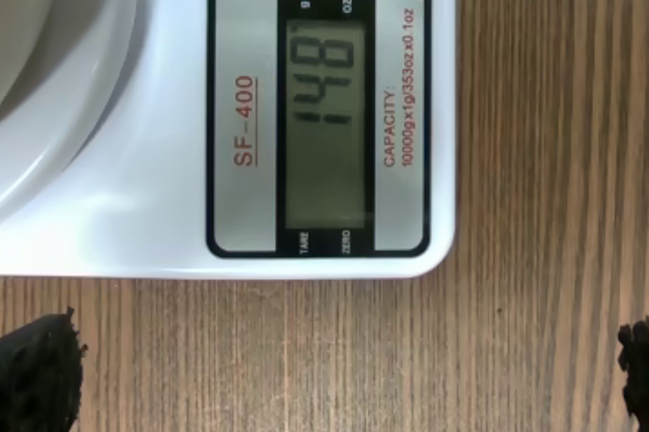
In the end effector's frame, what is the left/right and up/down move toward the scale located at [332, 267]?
0.01m left, 0.02m down.

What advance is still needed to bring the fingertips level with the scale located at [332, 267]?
0.05m.

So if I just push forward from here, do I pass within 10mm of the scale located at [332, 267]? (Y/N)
N.

